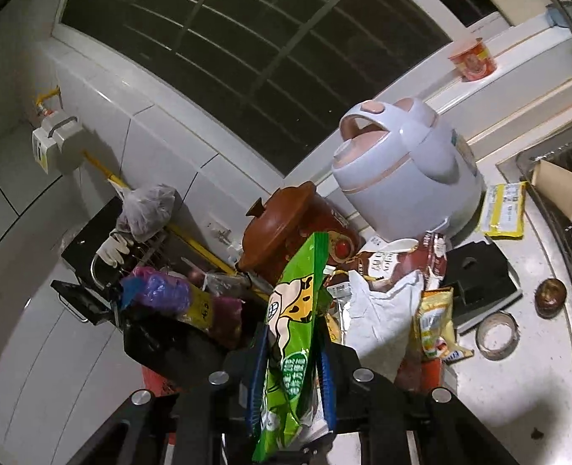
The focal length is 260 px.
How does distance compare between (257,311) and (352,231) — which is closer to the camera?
(352,231)

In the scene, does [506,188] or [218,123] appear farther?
[218,123]

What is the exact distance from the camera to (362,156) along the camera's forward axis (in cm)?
30.7

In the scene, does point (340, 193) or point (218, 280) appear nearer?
point (340, 193)

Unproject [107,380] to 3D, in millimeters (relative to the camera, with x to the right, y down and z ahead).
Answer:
(-897, 689, 885)

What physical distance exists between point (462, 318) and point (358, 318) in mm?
121

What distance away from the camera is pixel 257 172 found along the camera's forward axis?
2.523 feet

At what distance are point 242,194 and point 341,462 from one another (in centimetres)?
69.7

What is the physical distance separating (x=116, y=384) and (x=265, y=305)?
88.4 centimetres

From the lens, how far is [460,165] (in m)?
0.275

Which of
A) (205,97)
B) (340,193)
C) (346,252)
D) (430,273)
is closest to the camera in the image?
(430,273)

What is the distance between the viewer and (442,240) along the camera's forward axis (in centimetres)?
25.1

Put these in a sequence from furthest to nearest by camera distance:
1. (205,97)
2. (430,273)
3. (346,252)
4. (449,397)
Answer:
(205,97) → (346,252) → (430,273) → (449,397)

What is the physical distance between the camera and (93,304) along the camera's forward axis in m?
0.872

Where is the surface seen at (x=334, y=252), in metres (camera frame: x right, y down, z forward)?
(0.088, 0.036, 0.468)

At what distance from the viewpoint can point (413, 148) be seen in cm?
26.9

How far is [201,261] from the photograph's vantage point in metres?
0.886

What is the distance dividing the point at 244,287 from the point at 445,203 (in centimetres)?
73.3

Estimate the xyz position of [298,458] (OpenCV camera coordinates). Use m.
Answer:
(0.013, 0.259, 0.214)

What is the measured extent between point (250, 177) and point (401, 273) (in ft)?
2.019

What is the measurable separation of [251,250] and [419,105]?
39.5 centimetres

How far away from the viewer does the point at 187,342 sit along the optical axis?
0.643 metres

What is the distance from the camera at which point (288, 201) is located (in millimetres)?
492
